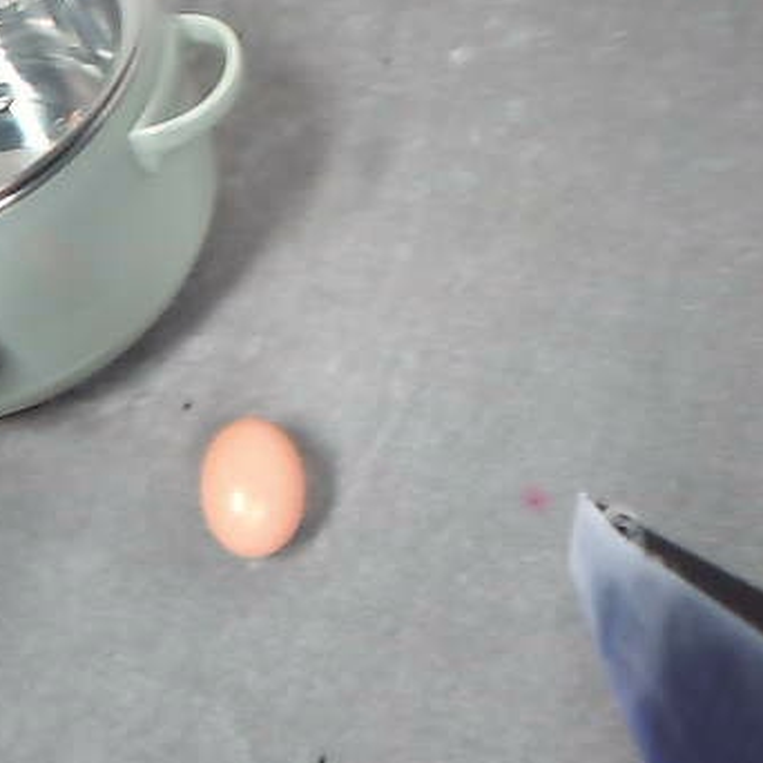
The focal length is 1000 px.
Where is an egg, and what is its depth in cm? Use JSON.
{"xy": [257, 487], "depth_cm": 39.8}
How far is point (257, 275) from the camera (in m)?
0.501
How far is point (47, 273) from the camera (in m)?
0.400
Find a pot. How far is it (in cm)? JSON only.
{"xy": [32, 300], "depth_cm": 40.4}
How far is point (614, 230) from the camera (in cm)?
47.5
